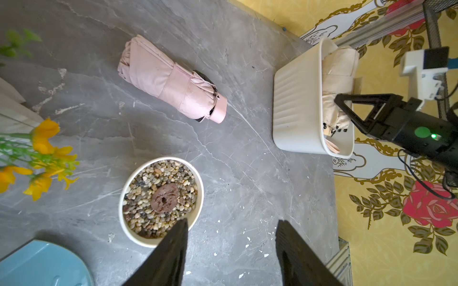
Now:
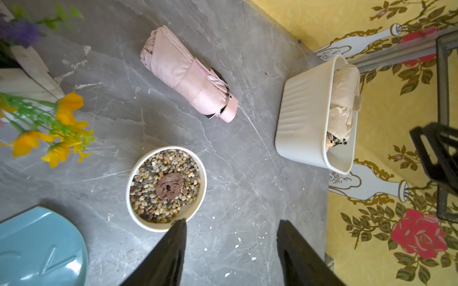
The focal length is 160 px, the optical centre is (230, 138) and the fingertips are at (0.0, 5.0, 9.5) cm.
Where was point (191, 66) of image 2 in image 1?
[172, 72]
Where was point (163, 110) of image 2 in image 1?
[151, 121]
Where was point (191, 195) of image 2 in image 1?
[189, 203]
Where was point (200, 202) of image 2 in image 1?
[200, 209]
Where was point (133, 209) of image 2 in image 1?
[130, 228]
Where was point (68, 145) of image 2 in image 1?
[50, 175]
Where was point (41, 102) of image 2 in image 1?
[14, 135]
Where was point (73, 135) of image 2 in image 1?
[55, 163]
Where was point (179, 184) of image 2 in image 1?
[174, 194]
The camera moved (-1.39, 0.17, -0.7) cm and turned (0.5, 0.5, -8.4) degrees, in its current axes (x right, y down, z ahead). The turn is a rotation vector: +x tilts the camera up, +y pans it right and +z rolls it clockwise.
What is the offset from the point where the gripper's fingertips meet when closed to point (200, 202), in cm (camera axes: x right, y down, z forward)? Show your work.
Same point in image 1: (200, 209)
Lens distortion: small
Without the rotation = (200, 209) rotated by (-0.5, -0.5, 8.4) degrees = (188, 206)
Parallax in x = 188 - 200 = -12 px
Pixels from centre = 188 - 230 = -42 px
Depth = (focal length * move right - pixels from centre * move ahead) / parallax = (160 * (-1.39) - (-42) * (-0.7)) / (-12) = (-222.4 - 29.4) / (-12) = -251.8 / (-12) = 21.0 cm
Right of the camera ≈ -3.8 cm
Down from the camera ≈ 7.8 cm
From the fingertips = (right, down, depth) - fingertips = (-3.8, 7.8, 21.0) - (0.0, 5.0, 9.5) = (-3.8, 2.8, 11.5) cm
Between the fingers? no
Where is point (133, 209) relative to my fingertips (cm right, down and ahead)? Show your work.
Same point in image 1: (130, 228)
Lens distortion: small
Without the rotation = (130, 228) rotated by (-0.5, -0.5, 8.4) degrees = (115, 215)
Parallax in x = 115 - 133 = -18 px
Pixels from centre = 115 - 230 = -115 px
Depth = (focal length * move right - pixels from centre * move ahead) / parallax = (160 * (-1.39) - (-115) * (-0.7)) / (-18) = (-222.4 - 80.5) / (-18) = -302.9 / (-18) = 16.8 cm
Right of the camera ≈ -10.1 cm
Down from the camera ≈ 7.0 cm
From the fingertips = (right, down, depth) - fingertips = (-10.1, 7.0, 16.8) - (0.0, 5.0, 9.5) = (-10.1, 2.0, 7.3) cm
Between the fingers? no
